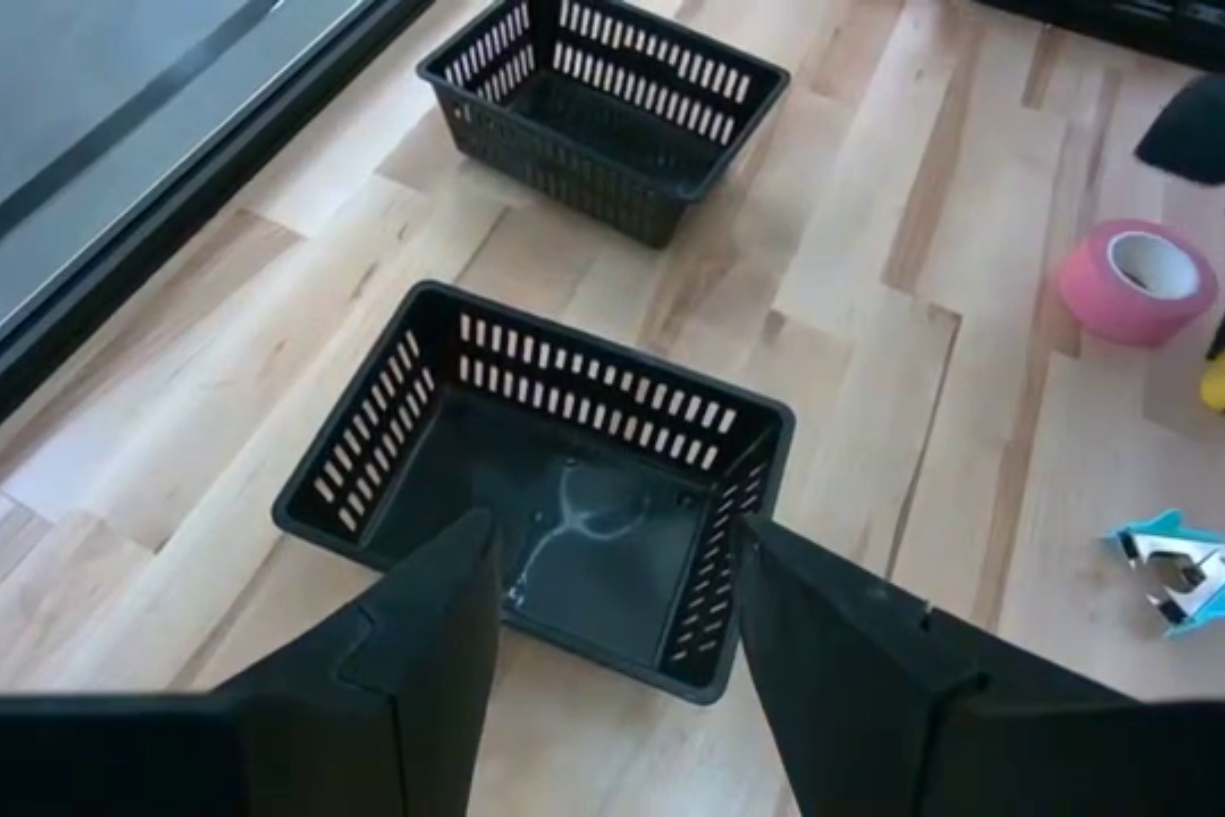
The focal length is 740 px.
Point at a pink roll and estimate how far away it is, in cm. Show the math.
Location: (1137, 280)
Opposite edges: (1088, 236), (1179, 328)
Span in pixels = √((1179 − 1088)² + (328 − 236)²) = 129 px
Physical span ≈ 5.9 cm
Distance from the camera = focal length × physical span / span in pixels = 740 × 5.9 / 129 = 33.8 cm
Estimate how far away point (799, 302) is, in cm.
36.3
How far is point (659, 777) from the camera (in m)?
0.256
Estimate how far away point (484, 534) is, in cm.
9.7
